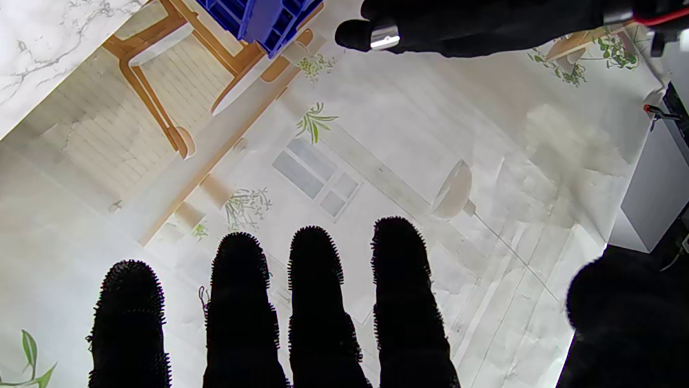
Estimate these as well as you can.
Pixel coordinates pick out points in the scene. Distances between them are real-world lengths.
### Please estimate how far the spot at (156, 81) lies from the spot at (443, 23).
0.482 m.

### Do you think the spot at (329, 218) or the spot at (80, 382) is closer to the camera?
The spot at (80, 382).

### Depth to the spot at (453, 30), please.
0.210 m.

### Estimate how far from the lens the spot at (340, 1) is.
0.766 m.

